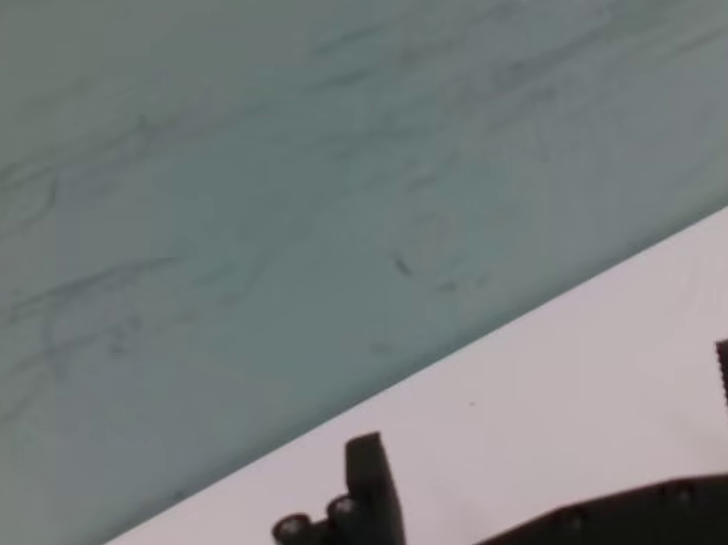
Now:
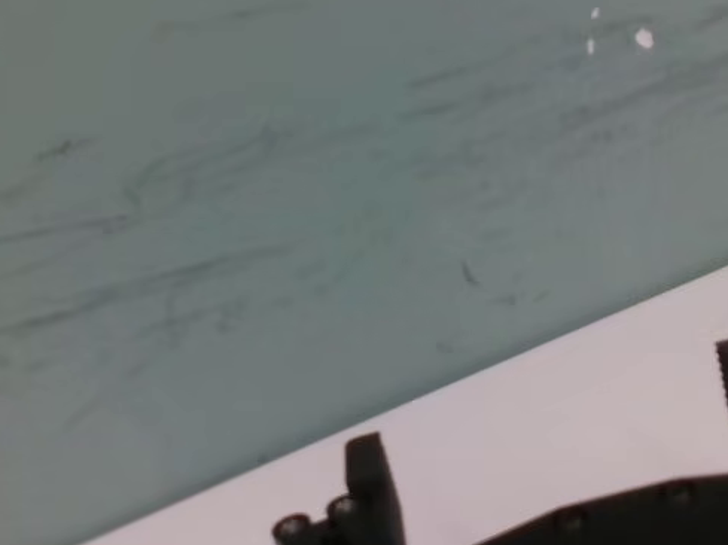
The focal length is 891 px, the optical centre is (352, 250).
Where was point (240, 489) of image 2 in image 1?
[154, 533]
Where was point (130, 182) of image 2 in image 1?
out of view
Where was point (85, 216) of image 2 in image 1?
out of view
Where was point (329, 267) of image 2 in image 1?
[237, 271]
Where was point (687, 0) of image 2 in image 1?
out of view
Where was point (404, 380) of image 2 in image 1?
[337, 388]
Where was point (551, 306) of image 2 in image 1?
[499, 289]
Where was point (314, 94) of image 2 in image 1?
[197, 70]
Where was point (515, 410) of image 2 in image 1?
[464, 417]
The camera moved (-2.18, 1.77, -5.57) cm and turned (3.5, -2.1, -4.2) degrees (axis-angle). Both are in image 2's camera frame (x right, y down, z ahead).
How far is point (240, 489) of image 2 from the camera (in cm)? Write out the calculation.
Same point in image 1: (154, 533)
Lens distortion: small
Corrected for the turn = (154, 533) rotated by (-3.5, 2.1, 4.2) degrees = (162, 577)
Parallax in y = 577 - 489 = 88 px
Pixels from centre = 577 - 250 = 327 px
Depth = (focal length × move down - pixels from centre × move ahead) / parallax = (891 × 1.77 - 327 × (-5.57)) / 88 = (1577.07 - (-1821.39)) / 88 = 3398.46 / 88 = 38.6 cm
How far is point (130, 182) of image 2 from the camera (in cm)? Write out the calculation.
Same point in image 1: out of view, so can't triangulate
Estimated depth ≈ 35.0 cm
